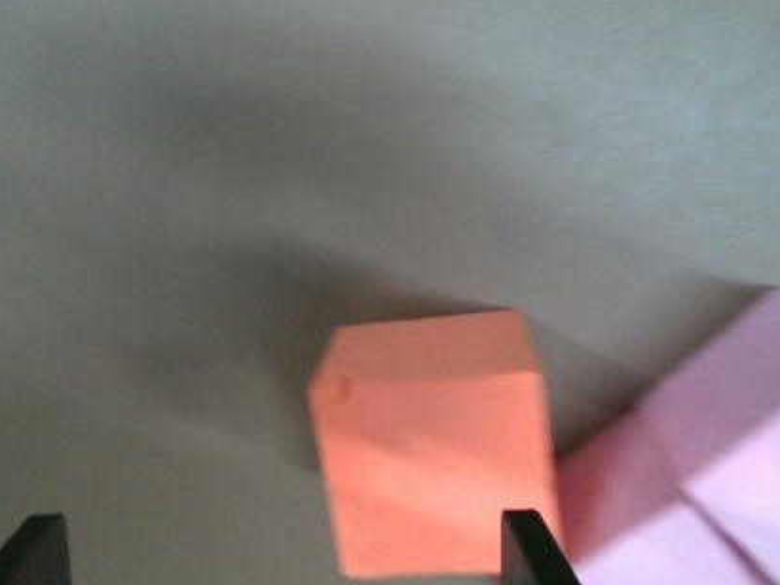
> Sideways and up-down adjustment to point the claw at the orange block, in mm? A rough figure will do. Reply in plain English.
That's 37 mm to the right and 16 mm up.
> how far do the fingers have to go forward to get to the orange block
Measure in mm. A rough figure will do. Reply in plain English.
The orange block is 34 mm ahead.
